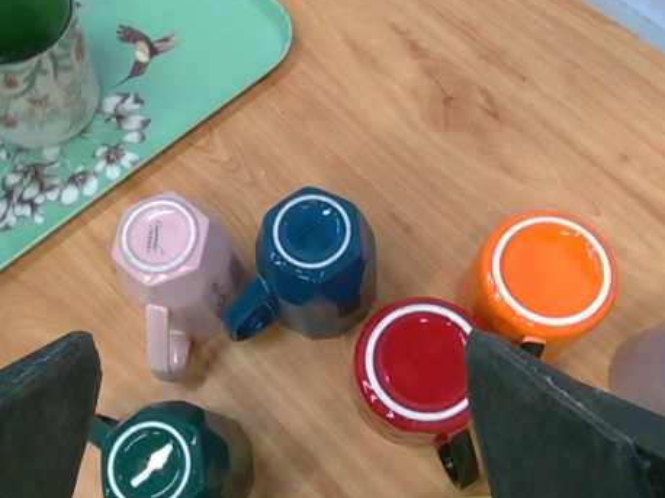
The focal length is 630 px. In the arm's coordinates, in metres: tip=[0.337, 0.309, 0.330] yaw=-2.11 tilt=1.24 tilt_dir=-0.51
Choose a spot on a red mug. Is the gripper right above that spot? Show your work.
Red mug: at (411, 340)
Spot straight below the gripper: (315, 448)
Error right in the picture ≈ 0.062 m
Error up in the picture ≈ 0.054 m
Picture right, in the arm's axes = (cos(yaw), sin(yaw)) = (cos(-2.11), sin(-2.11)) = (-0.513, -0.858)
Picture up, in the arm's axes = (-sin(yaw), cos(yaw)) = (0.858, -0.513)
Move = error right · picture right + error up · picture up = 0.062 · (-0.513, -0.858) + 0.054 · (0.858, -0.513) = (0.015, -0.081) m
Target = tip + move = (0.337, 0.309) + (0.015, -0.081) = (0.352, 0.228) m
Length of the move = √(0.015² + (-0.081)²) = 0.082 m
Lined up (within 0.02 m)? 0.082 ≥ 0.02, so no
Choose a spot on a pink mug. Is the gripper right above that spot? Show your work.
Pink mug: at (173, 253)
Spot straight below the gripper: (315, 448)
Error right in the picture ≈ -0.080 m
Error up in the picture ≈ 0.106 m
Picture right, in the arm's axes = (cos(yaw), sin(yaw)) = (cos(-2.11), sin(-2.11)) = (-0.513, -0.858)
Picture up, in the arm's axes = (-sin(yaw), cos(yaw)) = (0.858, -0.513)
Move = error right · picture right + error up · picture up = -0.080 · (-0.513, -0.858) + 0.106 · (0.858, -0.513) = (0.132, 0.014) m
Target = tip + move = (0.337, 0.309) + (0.132, 0.014) = (0.469, 0.323) m
Length of the move = √(0.132² + 0.014²) = 0.133 m
Lined up (within 0.02 m)? 0.133 ≥ 0.02, so no
